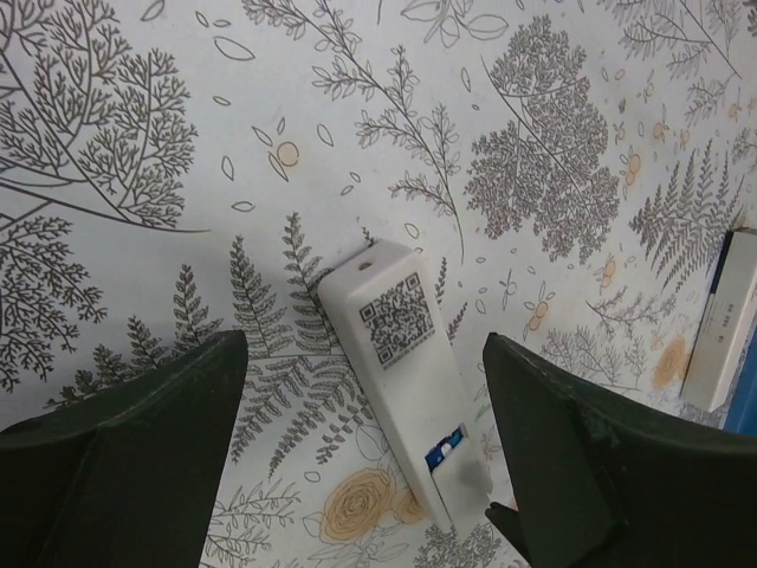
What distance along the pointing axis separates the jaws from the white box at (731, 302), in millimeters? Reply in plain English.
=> The approach-axis offset between the TCP and the white box at (731, 302) is 139 mm.
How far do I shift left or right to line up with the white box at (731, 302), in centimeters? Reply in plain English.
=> Relative to the jaws, the side-to-side position of the white box at (731, 302) is 28.1 cm to the right.
